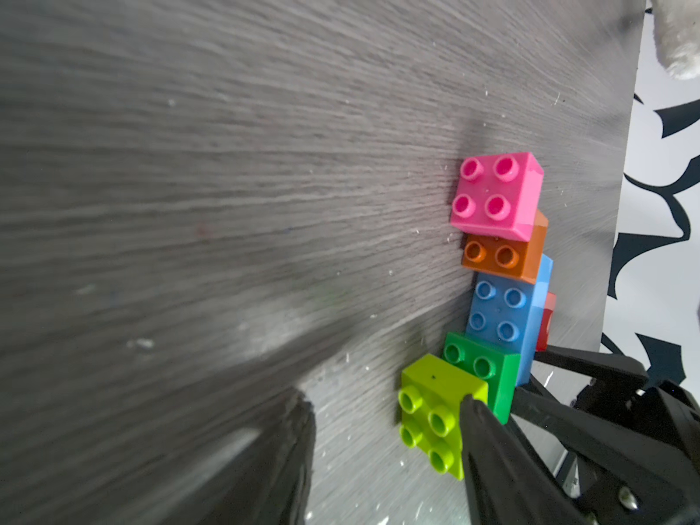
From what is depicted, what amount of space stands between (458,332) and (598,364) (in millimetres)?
84

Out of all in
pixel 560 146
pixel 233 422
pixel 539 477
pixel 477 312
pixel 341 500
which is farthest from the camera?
pixel 560 146

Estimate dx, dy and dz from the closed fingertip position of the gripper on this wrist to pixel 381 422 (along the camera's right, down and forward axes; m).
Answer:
(0.002, 0.015, 0.027)

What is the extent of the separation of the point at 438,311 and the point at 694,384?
2.006 feet

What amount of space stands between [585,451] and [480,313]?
0.216 feet

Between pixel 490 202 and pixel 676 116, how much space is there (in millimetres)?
553

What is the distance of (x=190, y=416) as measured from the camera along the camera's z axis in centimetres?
7.8

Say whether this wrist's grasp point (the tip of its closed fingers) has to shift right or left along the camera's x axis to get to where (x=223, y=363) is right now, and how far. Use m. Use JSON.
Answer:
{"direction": "left", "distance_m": 0.043}

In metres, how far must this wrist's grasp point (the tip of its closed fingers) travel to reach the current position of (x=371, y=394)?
0.022

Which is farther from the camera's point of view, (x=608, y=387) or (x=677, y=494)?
(x=608, y=387)

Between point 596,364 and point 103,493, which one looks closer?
point 103,493

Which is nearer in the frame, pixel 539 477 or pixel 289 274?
pixel 539 477

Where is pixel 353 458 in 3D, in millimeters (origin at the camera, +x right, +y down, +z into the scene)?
(2, 71, 117)

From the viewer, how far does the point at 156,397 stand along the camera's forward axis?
0.072 meters

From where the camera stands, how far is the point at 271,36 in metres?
0.073

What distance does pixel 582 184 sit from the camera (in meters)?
0.264

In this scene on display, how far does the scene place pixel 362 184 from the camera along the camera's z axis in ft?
0.316

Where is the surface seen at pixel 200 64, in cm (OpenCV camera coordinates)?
(-3.1, -4.0, 6.6)

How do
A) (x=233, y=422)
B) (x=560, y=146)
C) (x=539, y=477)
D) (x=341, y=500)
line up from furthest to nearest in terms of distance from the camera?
(x=560, y=146) → (x=341, y=500) → (x=233, y=422) → (x=539, y=477)

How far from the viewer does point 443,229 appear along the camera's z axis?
13.0cm

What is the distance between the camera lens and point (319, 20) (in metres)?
0.079

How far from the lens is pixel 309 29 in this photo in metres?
0.078

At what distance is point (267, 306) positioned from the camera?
0.085 meters

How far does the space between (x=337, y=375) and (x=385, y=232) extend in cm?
5.0

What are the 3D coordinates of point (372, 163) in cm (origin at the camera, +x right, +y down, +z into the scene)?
(0.8, -3.1, 9.8)

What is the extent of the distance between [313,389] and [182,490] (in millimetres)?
38

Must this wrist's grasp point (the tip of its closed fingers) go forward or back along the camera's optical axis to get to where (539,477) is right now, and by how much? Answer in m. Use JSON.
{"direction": "back", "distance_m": 0.036}
